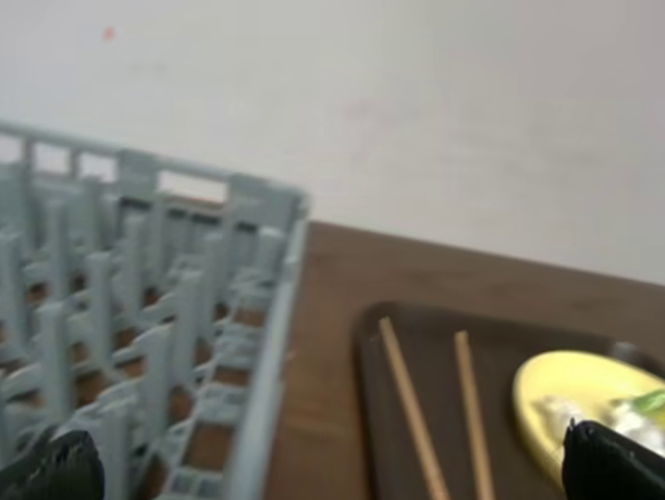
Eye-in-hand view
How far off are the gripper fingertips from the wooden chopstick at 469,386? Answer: 32.8cm.
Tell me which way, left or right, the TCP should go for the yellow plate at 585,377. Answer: Right.
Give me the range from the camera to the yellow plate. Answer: 43.1cm.
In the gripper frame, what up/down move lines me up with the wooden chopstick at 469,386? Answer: Down 18.1cm.
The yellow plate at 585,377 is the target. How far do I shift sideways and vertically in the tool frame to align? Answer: Right 22.8cm and down 19.6cm.
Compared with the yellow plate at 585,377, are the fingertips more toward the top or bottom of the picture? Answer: Bottom.
